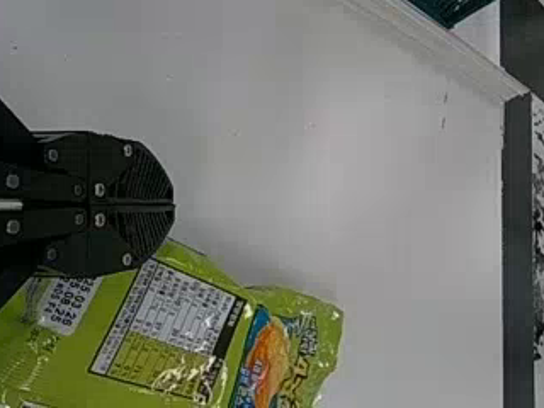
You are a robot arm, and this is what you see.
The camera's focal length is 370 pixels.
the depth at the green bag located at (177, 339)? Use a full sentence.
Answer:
Relative to the camera, the green bag located at (177, 339) sits at a depth of 20.7 centimetres.
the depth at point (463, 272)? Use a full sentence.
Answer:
Relative to the camera, point (463, 272) sits at a depth of 44.1 centimetres.
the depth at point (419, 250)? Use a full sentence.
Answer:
Relative to the camera, point (419, 250) sits at a depth of 40.4 centimetres.
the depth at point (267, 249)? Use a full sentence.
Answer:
Relative to the camera, point (267, 249) sits at a depth of 30.7 centimetres.
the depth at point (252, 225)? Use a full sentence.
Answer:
Relative to the camera, point (252, 225) sits at a depth of 30.3 centimetres.
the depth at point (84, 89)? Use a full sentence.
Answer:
Relative to the camera, point (84, 89) sits at a depth of 25.3 centimetres.
